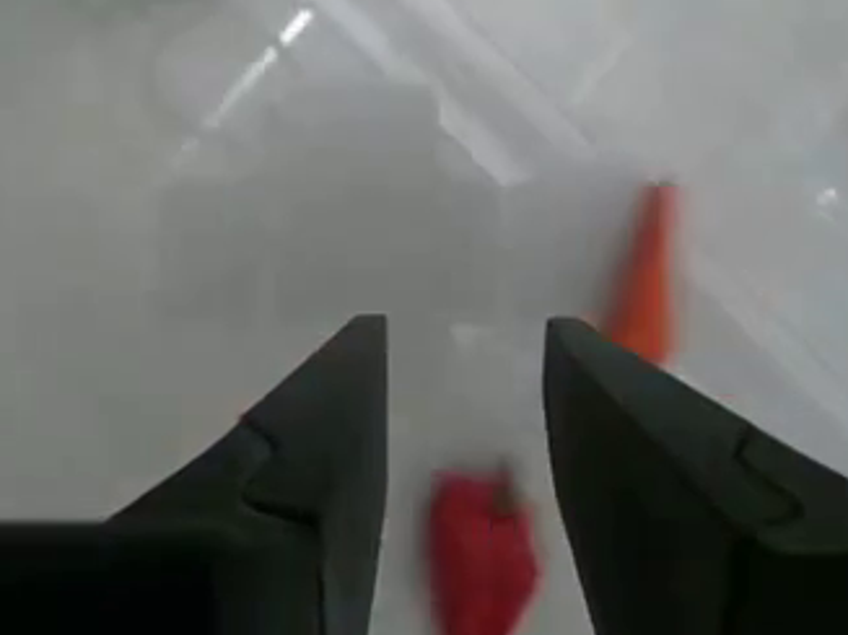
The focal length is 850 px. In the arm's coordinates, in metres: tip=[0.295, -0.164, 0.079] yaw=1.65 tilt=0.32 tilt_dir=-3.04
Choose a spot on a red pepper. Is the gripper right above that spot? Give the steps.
Red pepper: at (483, 563)
Going straight down, the gripper lands at: (438, 266)
Offset right in the picture ≈ 0.010 m
Offset up in the picture ≈ -0.065 m
Picture right, in the arm's axes = (cos(yaw), sin(yaw)) = (cos(1.65), sin(1.65)) = (-0.079, 0.997)
Picture up, in the arm's axes = (-sin(yaw), cos(yaw)) = (-0.997, -0.079)
Move = offset right × picture right + offset up × picture up = 0.010 × (-0.079, 0.997) + (-0.065) × (-0.997, -0.079) = (0.064, 0.015) m
Goal = tip + move = (0.295, -0.164) + (0.064, 0.015) = (0.359, -0.149) m
Length of the move = √(0.064² + 0.015²) = 0.066 m
Lined up (within 0.02 m)? 0.066 ≥ 0.02, so no
